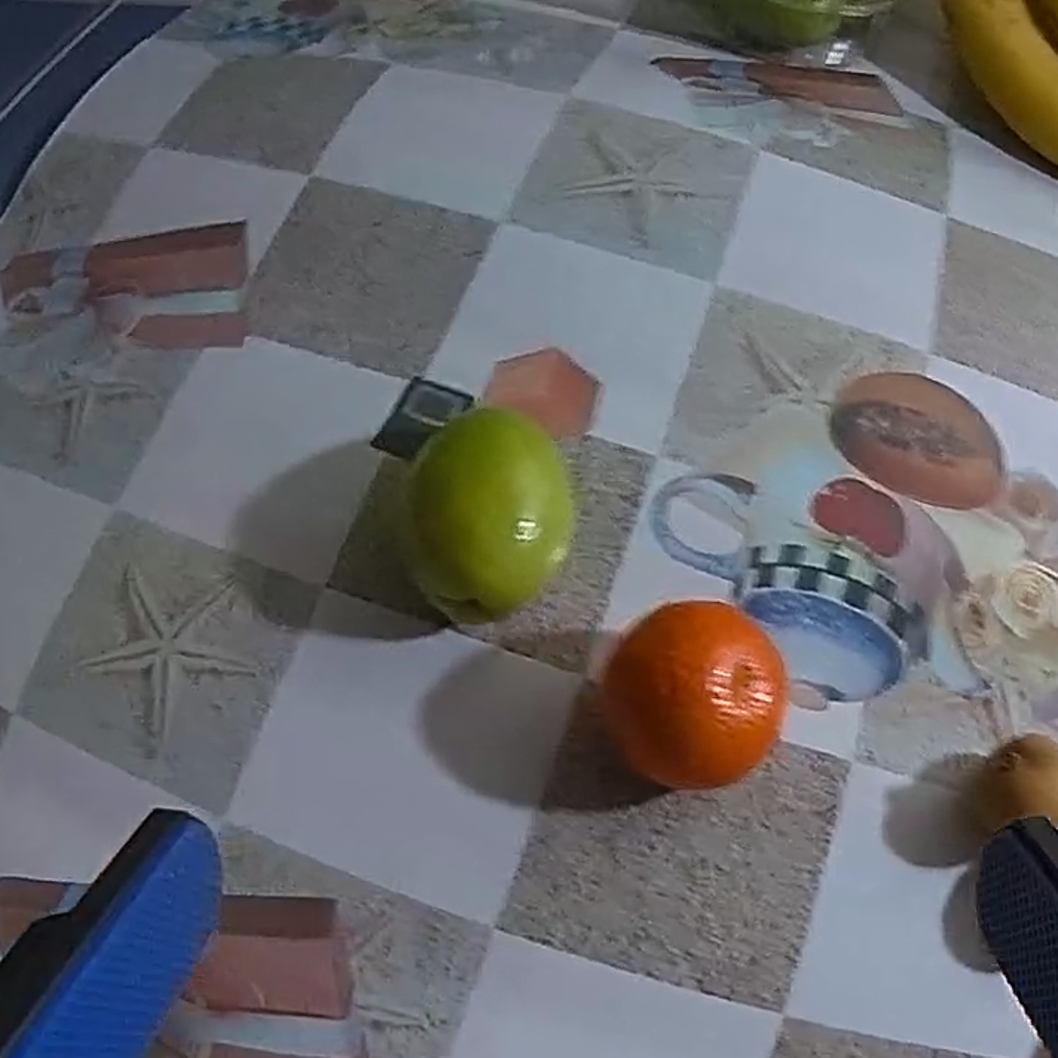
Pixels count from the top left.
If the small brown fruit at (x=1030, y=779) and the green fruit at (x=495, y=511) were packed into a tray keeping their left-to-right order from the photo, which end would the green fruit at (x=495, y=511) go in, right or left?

Left.

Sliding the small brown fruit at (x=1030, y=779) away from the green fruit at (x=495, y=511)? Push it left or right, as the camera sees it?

Right.

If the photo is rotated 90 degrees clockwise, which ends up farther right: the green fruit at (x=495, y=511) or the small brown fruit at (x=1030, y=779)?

The green fruit.

